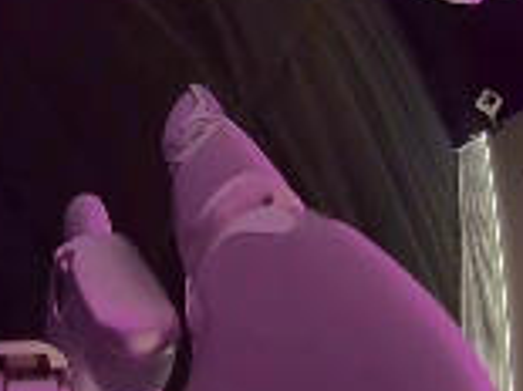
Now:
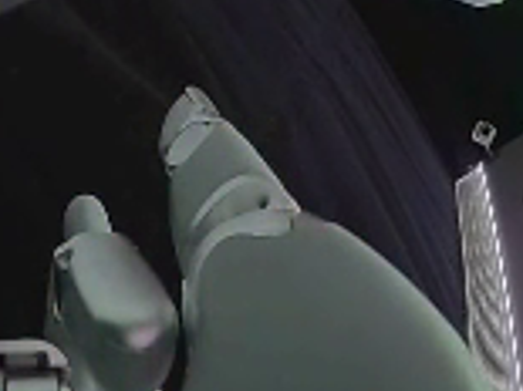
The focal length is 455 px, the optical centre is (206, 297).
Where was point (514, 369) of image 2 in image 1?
[504, 336]
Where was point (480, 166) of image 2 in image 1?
[483, 136]
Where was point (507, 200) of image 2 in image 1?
[508, 172]
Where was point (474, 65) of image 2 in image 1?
[483, 33]
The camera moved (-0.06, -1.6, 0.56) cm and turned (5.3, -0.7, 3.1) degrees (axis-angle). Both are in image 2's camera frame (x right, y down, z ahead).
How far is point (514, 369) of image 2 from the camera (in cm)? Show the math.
Same point in image 1: (504, 336)
Lens distortion: too large to triangulate
Estimated depth ≈ 150.4 cm
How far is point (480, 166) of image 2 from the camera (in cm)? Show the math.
Same point in image 1: (483, 136)
Lens distortion: too large to triangulate
Estimated depth ≈ 249.1 cm
